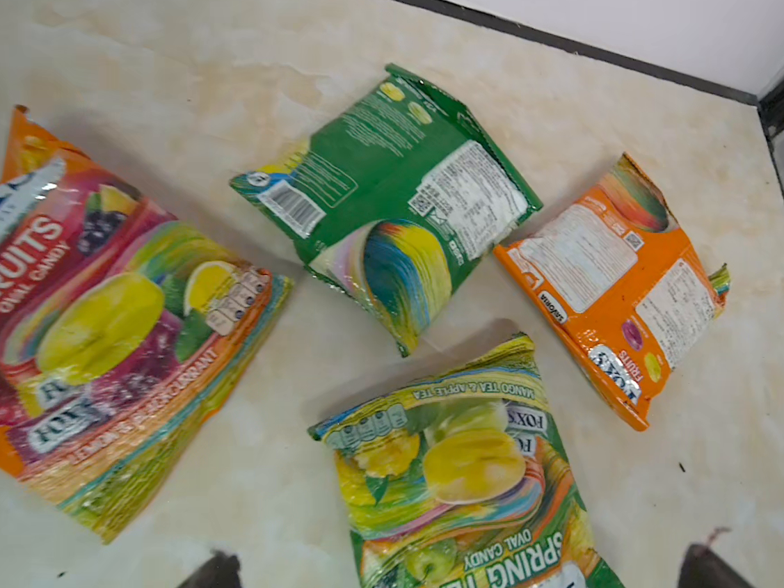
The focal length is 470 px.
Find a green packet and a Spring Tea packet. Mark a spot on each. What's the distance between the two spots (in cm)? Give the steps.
Green packet: pixel (395, 197), depth ~ 27.8 cm
Spring Tea packet: pixel (609, 269), depth ~ 30.2 cm
Gap in the image plane ~ 14.0 cm
Depth gap = 30.2 - 27.8 = 2.4 cm
Total distance = sqrt(gap in the image plane**2 + depth gap**2) = sqrt(14.0**2 + 2.4**2) = 14.2 cm
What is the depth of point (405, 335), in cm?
26.2
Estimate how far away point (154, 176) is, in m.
0.272
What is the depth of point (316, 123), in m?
0.318
